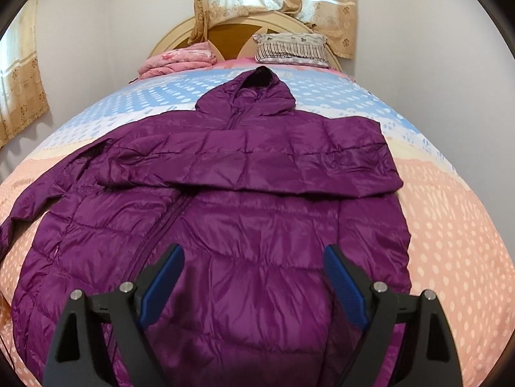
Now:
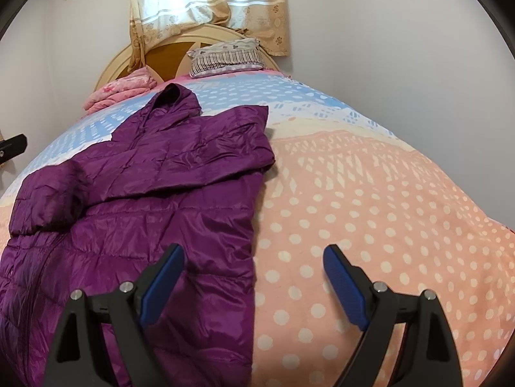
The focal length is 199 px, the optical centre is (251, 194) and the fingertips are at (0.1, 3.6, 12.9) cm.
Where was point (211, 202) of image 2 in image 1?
[373, 218]
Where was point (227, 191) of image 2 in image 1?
[381, 209]
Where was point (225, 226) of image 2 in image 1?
[394, 245]
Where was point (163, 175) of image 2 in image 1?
[304, 175]
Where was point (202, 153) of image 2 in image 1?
[338, 160]
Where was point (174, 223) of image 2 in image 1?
[347, 234]
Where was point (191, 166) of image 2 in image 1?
[328, 170]
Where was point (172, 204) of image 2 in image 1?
[332, 212]
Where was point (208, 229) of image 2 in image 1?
[379, 245]
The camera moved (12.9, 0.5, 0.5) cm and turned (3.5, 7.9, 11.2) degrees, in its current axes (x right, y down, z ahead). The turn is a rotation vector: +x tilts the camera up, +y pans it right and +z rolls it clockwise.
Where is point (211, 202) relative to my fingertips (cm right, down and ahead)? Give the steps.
Same point in image 1: (373, 218)
Lens distortion: too large to triangulate
Estimated depth ≈ 17.0 cm
Right of the camera = (x - centre x) · depth / focal length = (211 - 251) · 17.0 / 199 = -3.4 cm
Down from the camera = (y - centre y) · depth / focal length = (202 - 194) · 17.0 / 199 = 0.7 cm
Offset = (right, down, depth) - fingertips = (-3.4, 0.7, 17.0) - (0.1, 3.6, 12.9) = (-3.5, -2.9, 4.1) cm
Between the fingers? no
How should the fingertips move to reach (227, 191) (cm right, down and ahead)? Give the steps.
Same point in image 1: (381, 209)
Lens distortion: too large to triangulate
Estimated depth ≈ 17.8 cm
Right of the camera = (x - centre x) · depth / focal length = (227 - 251) · 17.8 / 199 = -2.1 cm
Down from the camera = (y - centre y) · depth / focal length = (191 - 194) · 17.8 / 199 = -0.3 cm
Offset = (right, down, depth) - fingertips = (-2.1, -0.3, 17.8) - (0.1, 3.6, 12.9) = (-2.2, -3.9, 4.9) cm
Between the fingers? no
